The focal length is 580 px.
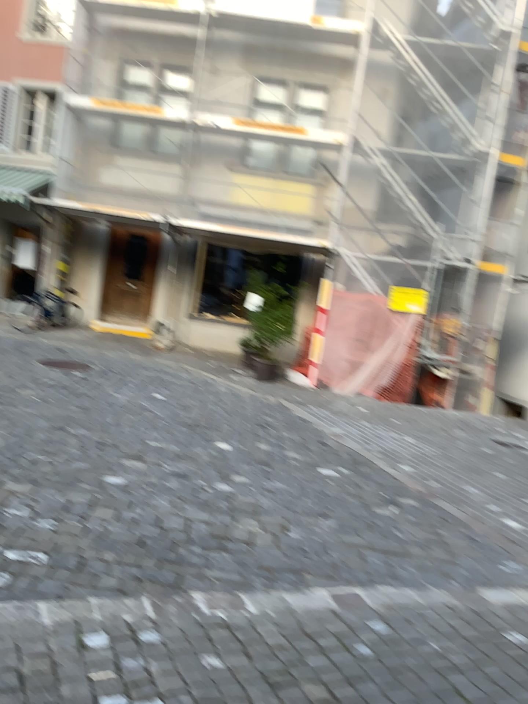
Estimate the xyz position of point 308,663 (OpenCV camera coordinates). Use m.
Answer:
(0.19, 1.31, 2.41)

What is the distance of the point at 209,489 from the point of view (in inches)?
169

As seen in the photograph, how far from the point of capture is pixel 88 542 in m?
3.13

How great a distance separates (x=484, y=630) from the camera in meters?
2.91

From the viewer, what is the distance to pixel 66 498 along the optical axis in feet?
12.0

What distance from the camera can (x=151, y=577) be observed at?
9.45 ft

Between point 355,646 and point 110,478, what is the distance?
2167 millimetres

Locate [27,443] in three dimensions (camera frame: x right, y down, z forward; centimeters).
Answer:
(-184, 77, 456)

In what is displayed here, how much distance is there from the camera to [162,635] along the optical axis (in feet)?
7.91

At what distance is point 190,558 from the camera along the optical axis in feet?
10.4

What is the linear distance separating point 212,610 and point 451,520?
2.54 metres

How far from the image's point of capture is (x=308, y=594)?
9.82 feet

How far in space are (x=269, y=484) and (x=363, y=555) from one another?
3.97 ft

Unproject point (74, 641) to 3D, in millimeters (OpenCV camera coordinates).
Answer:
(-737, 1157, 2277)

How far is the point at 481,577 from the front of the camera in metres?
3.56
